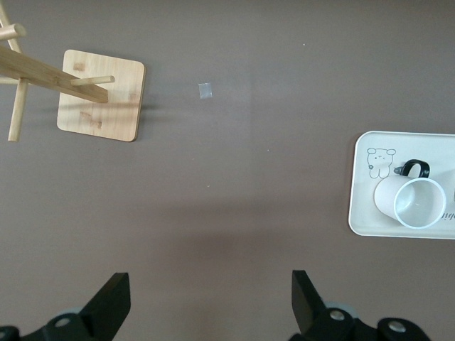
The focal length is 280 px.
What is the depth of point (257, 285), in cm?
59.6
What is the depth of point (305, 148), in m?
0.567
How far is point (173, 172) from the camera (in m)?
0.573
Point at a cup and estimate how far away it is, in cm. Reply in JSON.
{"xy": [414, 202], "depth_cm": 57.5}
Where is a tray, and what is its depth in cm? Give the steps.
Position in the image: (382, 152)
Opposite edges: (401, 237), (406, 132)
Size in the image = √((406 - 401)² + (237 - 132)²) = 105 px
Actual size ≈ 22.2 cm
Depth = focal length · actual size / size in the image = 280 · 22.2 / 105 = 59.2 cm
